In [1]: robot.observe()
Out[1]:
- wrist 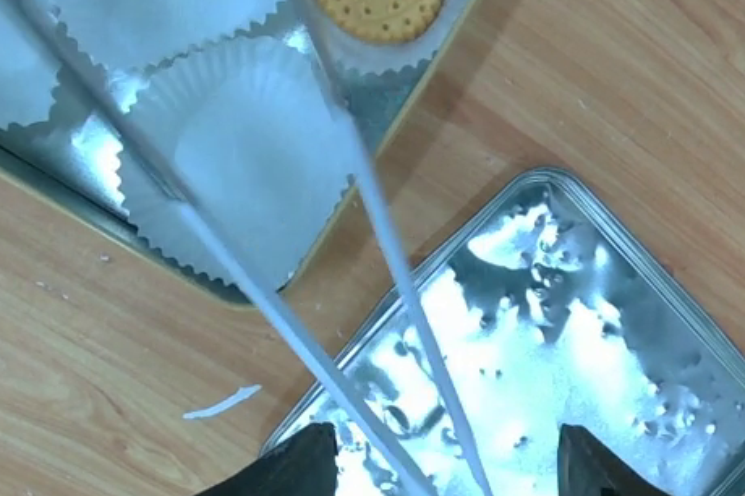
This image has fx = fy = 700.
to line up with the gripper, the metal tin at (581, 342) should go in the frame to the left.
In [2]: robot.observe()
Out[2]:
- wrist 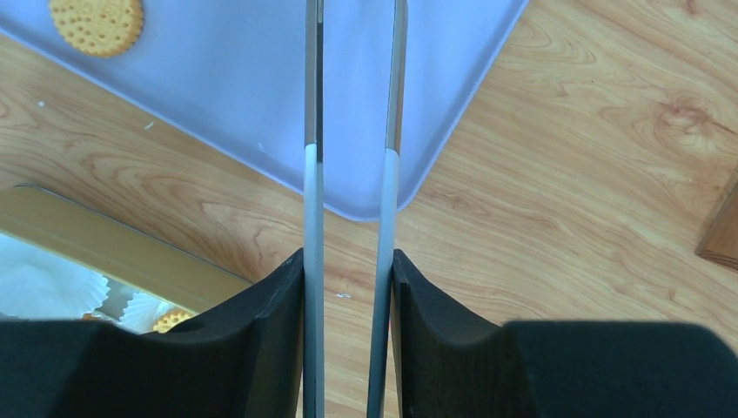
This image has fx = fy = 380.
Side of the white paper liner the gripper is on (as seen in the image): right
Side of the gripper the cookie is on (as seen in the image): left
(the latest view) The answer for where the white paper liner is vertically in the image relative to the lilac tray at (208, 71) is down.
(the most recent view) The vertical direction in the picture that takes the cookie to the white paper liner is down.
